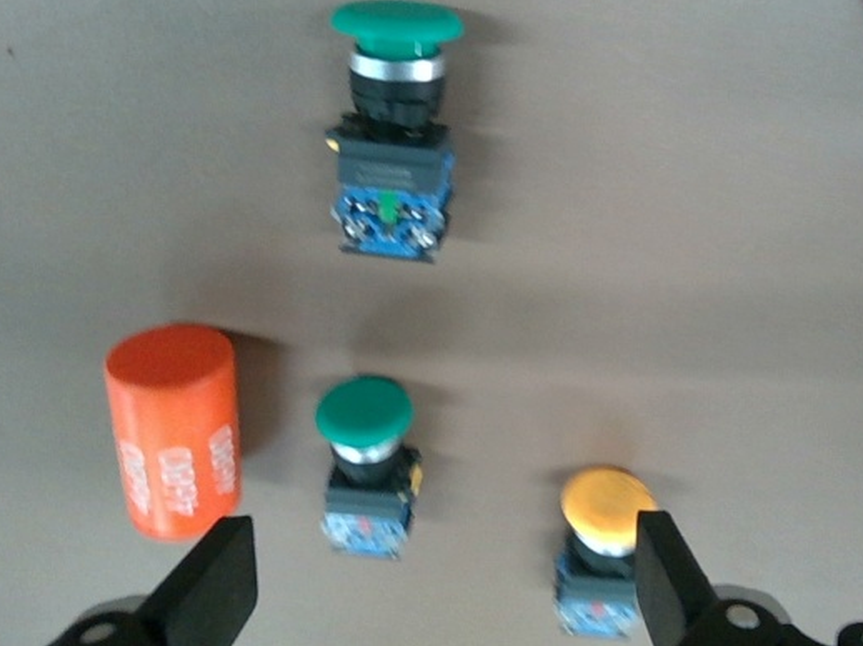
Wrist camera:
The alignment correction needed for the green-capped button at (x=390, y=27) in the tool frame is 1.9 cm to the left and 13.4 cm up.
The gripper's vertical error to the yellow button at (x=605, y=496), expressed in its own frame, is 3.7 cm down.
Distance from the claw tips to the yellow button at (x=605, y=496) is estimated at 12.5 cm.
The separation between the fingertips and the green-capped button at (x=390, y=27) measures 14.0 cm.
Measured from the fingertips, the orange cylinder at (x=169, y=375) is 14.0 cm away.
